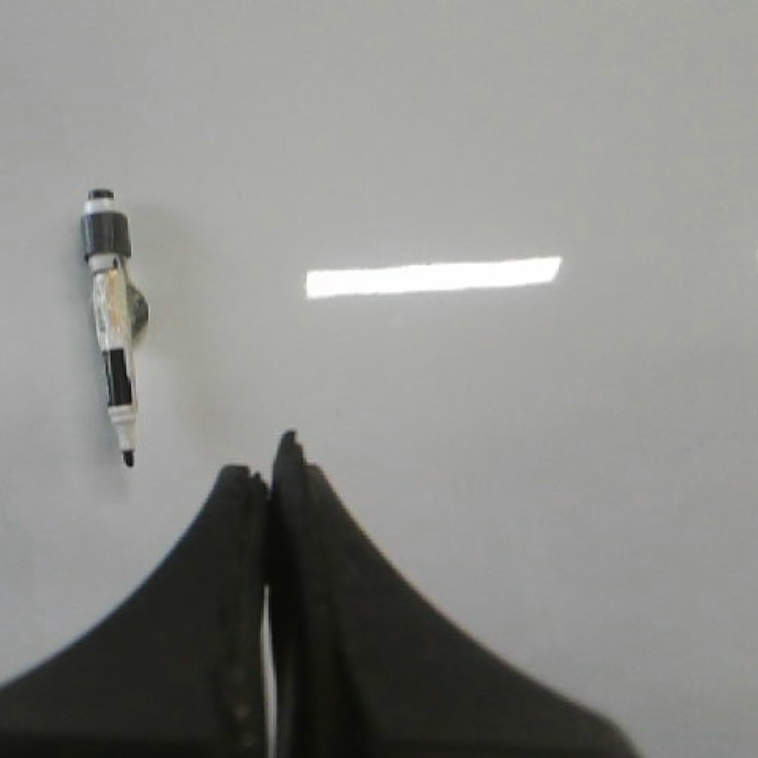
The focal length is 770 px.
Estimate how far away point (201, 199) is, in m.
0.415
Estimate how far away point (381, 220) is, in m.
0.416
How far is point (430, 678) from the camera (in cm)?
6.6
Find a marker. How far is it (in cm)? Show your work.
Position in the image: (106, 228)
Endpoints: (100, 190), (134, 460)
Size in pixels = sqrt((134 - 100)^2 + (460 - 190)^2) = 272 px
Actual size: about 13.8 cm
Depth = focal length * actual size / size in pixels = 770 * 13.8 / 272 = 39.1 cm
